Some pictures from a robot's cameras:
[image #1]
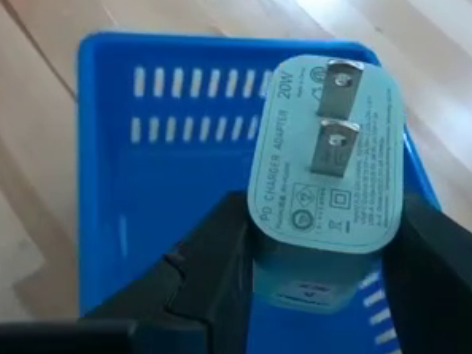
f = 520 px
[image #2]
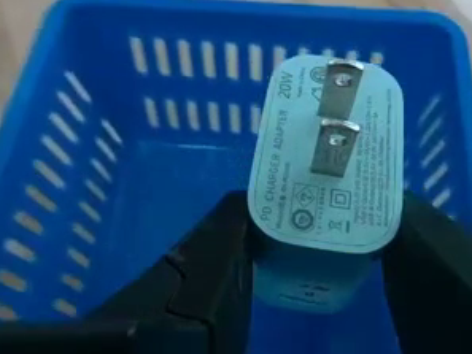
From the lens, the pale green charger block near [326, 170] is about 9.7 cm away.
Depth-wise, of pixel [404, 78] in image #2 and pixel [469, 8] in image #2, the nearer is pixel [404, 78] in image #2.
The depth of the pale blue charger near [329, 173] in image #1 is 9.7 cm.
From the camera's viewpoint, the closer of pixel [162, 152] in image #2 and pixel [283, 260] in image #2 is pixel [283, 260] in image #2.
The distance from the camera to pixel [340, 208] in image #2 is 9.5 cm.
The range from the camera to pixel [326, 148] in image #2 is 9.6 cm.
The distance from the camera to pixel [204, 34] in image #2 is 14.9 cm.
